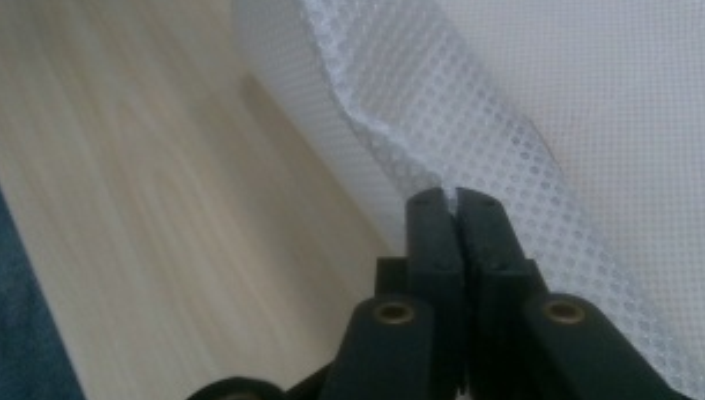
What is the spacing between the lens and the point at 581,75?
0.805 feet

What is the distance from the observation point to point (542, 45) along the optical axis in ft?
0.84

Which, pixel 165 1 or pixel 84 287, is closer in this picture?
pixel 84 287

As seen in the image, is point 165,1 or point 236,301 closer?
point 236,301

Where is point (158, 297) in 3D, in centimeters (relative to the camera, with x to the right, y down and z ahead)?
(-8.1, 4.1, 22.1)

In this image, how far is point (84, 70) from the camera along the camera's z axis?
27.9cm

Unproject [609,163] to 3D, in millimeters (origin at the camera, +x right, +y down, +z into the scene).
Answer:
(119, -17, 222)

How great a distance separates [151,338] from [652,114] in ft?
0.82

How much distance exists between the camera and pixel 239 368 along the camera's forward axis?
0.20 m

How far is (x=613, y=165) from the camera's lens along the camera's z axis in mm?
222

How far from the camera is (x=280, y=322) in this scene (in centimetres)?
20.9

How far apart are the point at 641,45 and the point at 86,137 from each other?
287mm

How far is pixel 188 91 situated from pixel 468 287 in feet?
0.73

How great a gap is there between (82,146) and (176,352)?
4.63 inches

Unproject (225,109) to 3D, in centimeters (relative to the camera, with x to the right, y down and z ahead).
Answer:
(-6.3, -4.5, 26.0)

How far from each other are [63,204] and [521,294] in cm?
23.3

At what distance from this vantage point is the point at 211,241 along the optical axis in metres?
0.23

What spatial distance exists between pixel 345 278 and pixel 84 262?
115 millimetres

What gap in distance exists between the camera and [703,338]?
18.3cm

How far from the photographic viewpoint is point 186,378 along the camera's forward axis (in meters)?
0.20

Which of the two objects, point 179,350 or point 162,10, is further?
point 162,10
